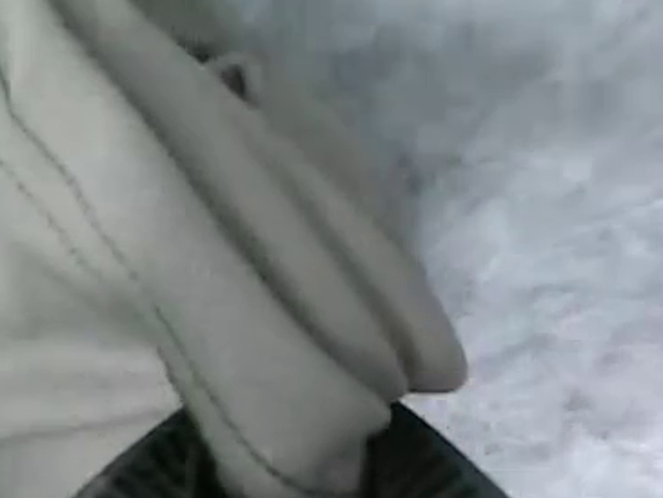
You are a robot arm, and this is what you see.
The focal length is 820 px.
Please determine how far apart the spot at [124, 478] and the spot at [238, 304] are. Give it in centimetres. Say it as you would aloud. three centimetres
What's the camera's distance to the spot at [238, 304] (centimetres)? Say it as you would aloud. eleven centimetres
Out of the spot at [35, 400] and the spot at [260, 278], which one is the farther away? the spot at [35, 400]
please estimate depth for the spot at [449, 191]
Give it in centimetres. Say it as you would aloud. sixteen centimetres
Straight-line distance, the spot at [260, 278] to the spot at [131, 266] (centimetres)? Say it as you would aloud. two centimetres
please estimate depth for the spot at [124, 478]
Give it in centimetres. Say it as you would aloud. ten centimetres
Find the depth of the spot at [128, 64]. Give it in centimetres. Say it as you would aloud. twelve centimetres
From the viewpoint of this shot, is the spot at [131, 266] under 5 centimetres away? no
